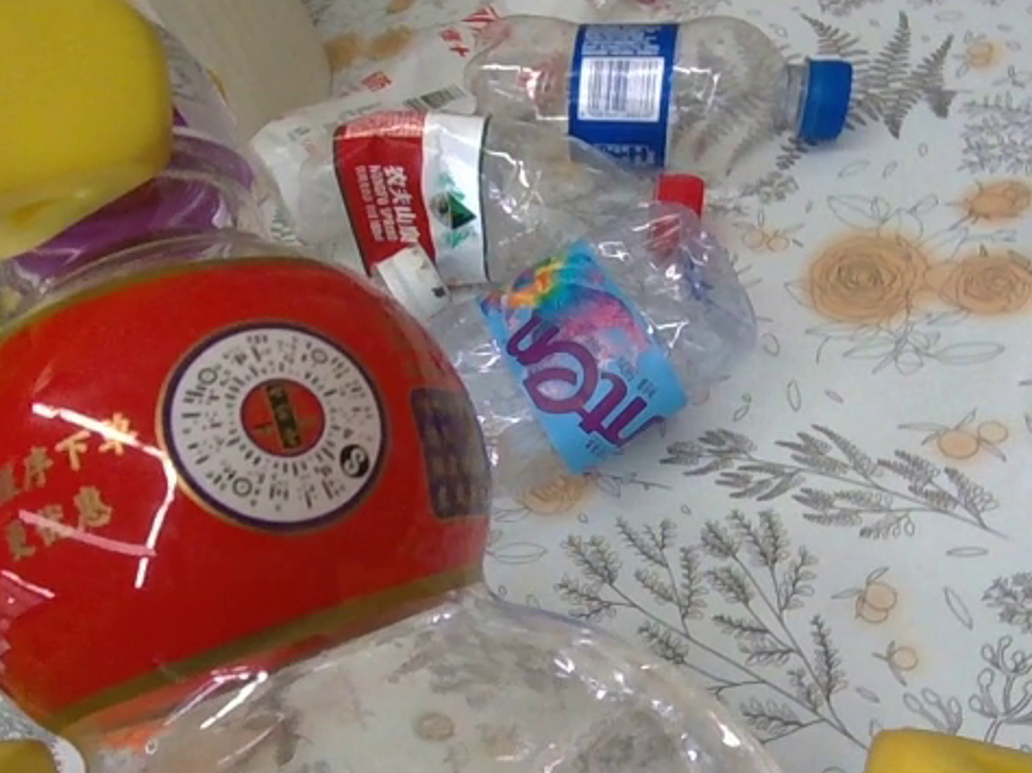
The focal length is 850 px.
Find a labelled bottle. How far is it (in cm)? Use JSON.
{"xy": [695, 92], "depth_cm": 34.4}
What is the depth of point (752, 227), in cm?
35.4
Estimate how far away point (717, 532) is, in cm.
29.7
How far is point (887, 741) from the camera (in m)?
0.091
